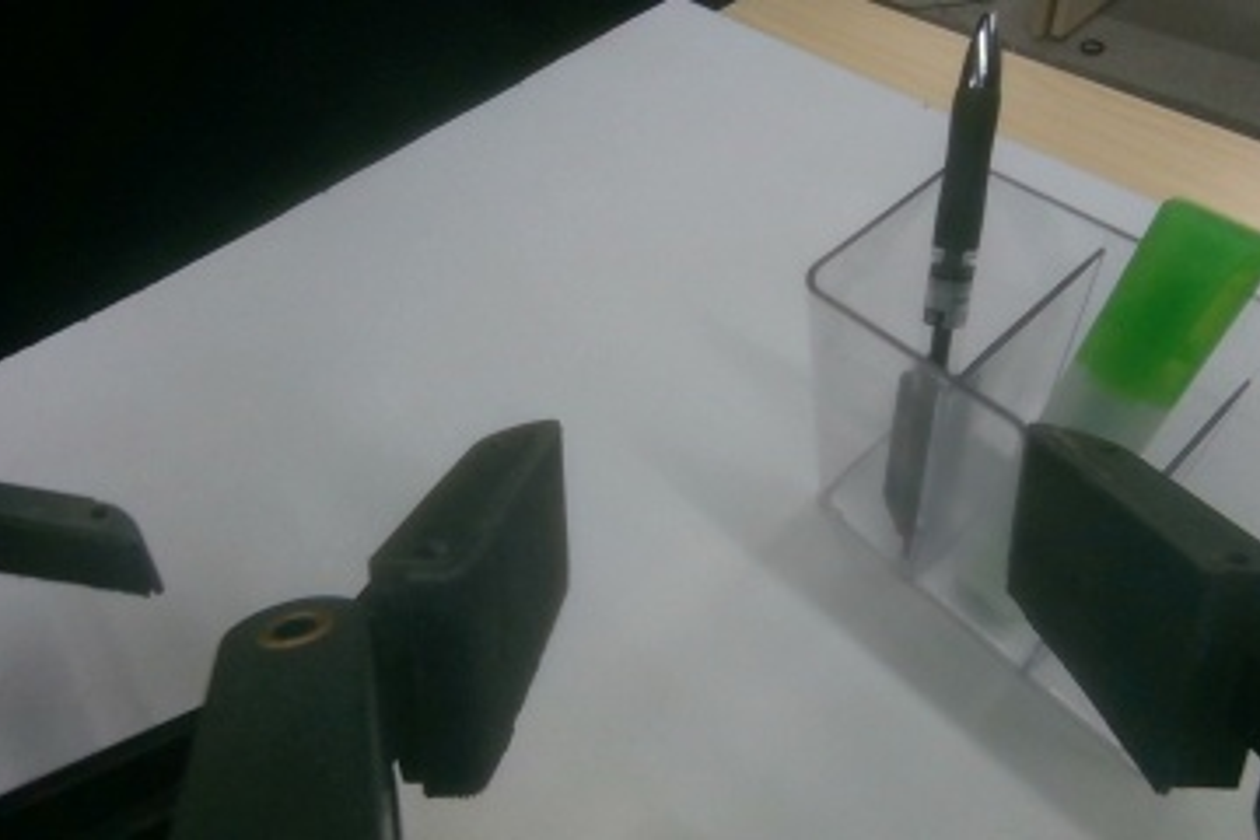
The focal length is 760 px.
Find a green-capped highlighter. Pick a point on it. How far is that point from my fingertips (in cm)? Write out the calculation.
Where the fingertips would meet: at (780, 464), depth ≈ 11.2 cm
Green-capped highlighter: at (1202, 260), depth ≈ 15.6 cm
Forward = object depth - fingertip depth = 15.6 - 11.2 = 4.4 cm
Right of the fingertips ≈ 9.0 cm
Down from the fingertips ≈ -3.9 cm
Distance = √(forward² + right² + down²) = √(4.4² + 9.0² + (-3.9)²) = 10.8 cm
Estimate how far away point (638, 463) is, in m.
0.275
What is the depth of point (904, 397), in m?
0.173
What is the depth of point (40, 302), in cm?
35.7
